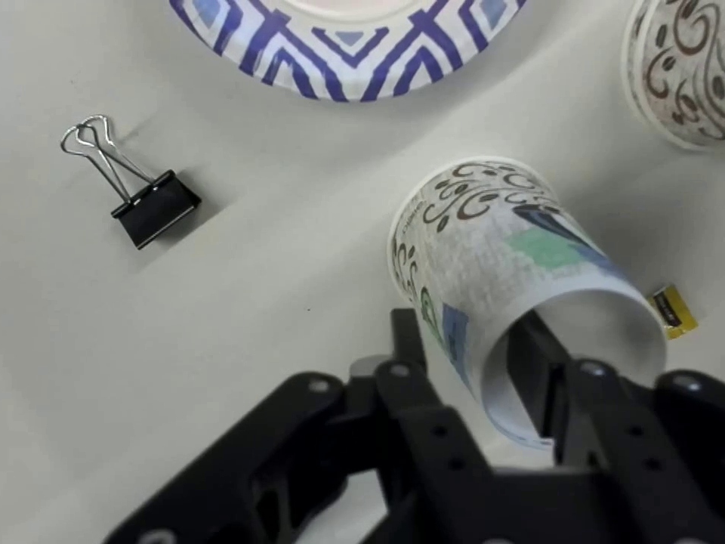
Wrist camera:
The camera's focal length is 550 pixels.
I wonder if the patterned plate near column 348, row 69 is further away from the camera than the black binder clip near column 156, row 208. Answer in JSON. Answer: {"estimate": false}
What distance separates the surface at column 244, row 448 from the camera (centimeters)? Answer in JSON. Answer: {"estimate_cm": 10}
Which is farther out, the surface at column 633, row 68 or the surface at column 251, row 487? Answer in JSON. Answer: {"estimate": "surface at column 633, row 68"}
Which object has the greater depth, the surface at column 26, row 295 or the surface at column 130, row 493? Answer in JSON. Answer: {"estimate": "surface at column 130, row 493"}
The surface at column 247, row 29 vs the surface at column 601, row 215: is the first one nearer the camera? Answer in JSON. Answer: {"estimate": true}
